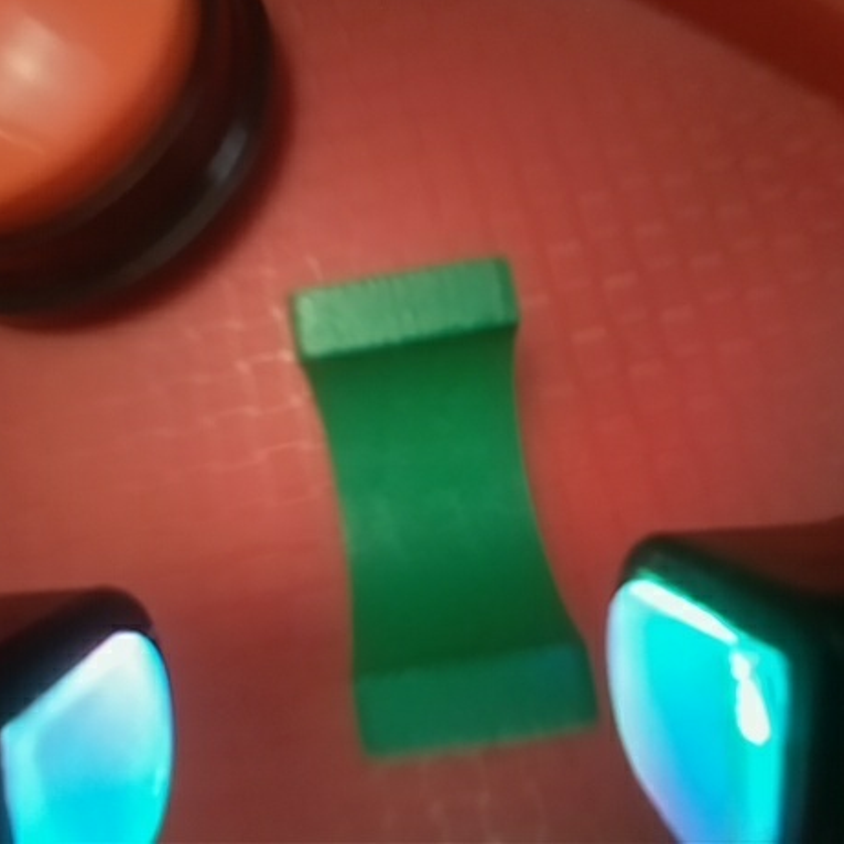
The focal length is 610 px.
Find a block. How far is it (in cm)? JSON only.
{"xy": [436, 517], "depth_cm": 9.3}
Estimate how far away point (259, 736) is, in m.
0.104
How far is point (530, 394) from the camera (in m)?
0.107
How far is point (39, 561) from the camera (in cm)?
11.0
